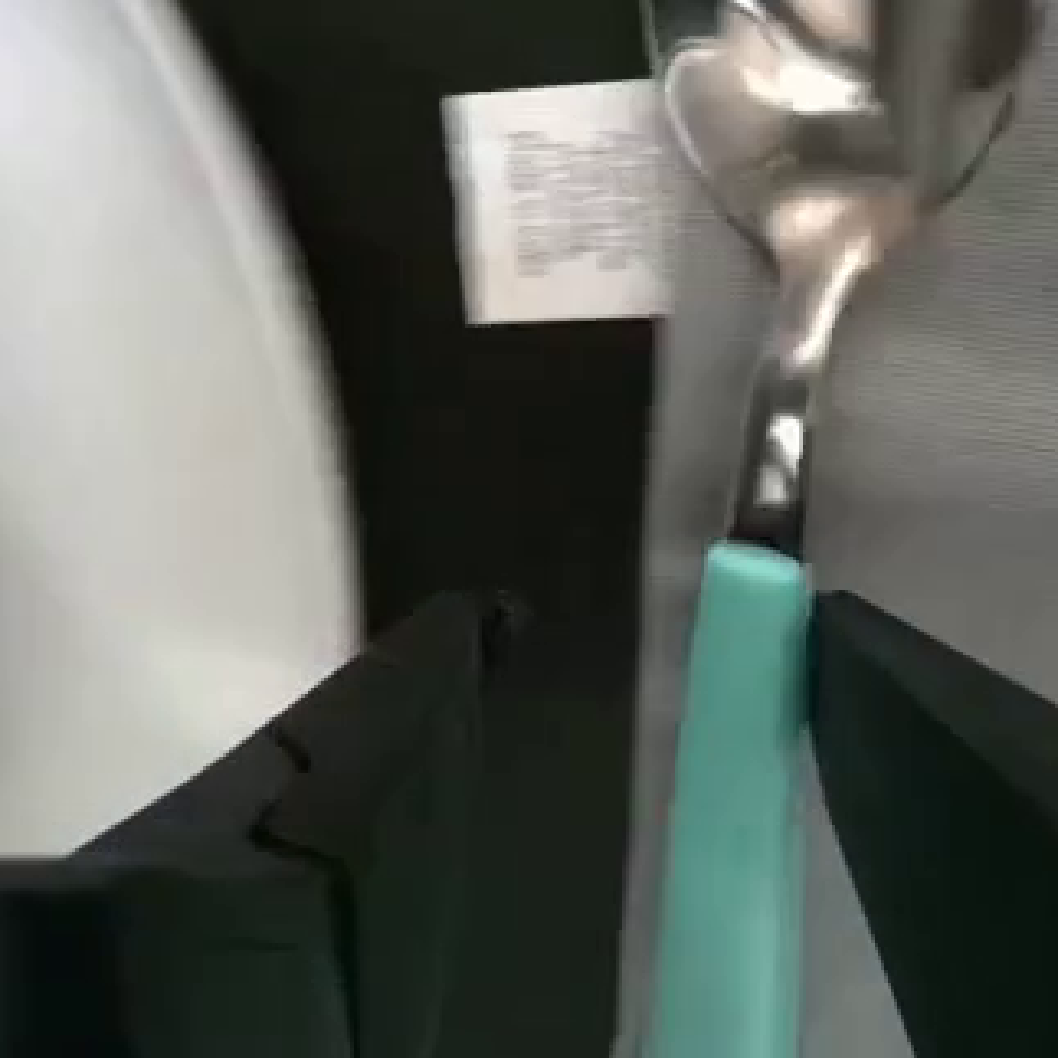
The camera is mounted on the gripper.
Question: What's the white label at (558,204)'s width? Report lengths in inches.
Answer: Looks like 0.9in.

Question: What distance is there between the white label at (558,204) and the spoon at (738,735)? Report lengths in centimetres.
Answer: 5.7cm or so.

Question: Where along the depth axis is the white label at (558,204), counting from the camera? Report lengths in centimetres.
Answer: About 11.2cm from the camera.

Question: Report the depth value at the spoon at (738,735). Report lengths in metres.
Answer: Maybe 0.107m.

